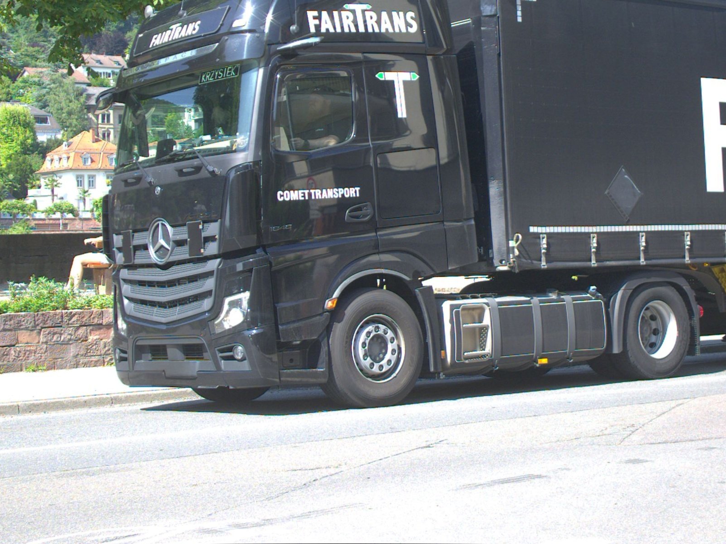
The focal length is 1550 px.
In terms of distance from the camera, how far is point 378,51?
44.2 feet

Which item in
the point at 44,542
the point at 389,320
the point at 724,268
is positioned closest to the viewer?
the point at 44,542

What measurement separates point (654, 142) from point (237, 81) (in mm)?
4516

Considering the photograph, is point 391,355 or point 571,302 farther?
point 571,302

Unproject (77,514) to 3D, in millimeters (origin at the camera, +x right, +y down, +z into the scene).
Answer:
(-1574, 1332, 8563)

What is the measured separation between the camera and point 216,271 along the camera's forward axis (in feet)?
44.3

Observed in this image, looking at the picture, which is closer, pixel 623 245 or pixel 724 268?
pixel 623 245

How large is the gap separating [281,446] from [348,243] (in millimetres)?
2824

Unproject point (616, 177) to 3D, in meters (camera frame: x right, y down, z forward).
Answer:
(2.48, -0.92, 15.29)

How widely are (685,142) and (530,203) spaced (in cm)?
216

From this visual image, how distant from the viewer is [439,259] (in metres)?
13.9

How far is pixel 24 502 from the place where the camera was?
8.79 metres

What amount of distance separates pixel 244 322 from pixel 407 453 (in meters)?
3.00

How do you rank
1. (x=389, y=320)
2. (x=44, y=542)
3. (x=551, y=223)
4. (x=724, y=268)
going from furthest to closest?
(x=724, y=268) > (x=551, y=223) > (x=389, y=320) > (x=44, y=542)

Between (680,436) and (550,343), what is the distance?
3514 millimetres

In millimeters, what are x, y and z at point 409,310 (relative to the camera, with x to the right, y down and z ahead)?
(401, 332, 13547)

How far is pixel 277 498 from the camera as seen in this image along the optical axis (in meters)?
8.92

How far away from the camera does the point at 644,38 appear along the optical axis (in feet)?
50.9

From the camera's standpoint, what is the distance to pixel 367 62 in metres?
13.4

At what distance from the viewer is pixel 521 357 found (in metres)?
14.4

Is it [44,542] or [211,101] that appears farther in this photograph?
[211,101]

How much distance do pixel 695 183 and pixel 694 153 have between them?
13.0 inches

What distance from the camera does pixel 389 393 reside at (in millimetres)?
13458
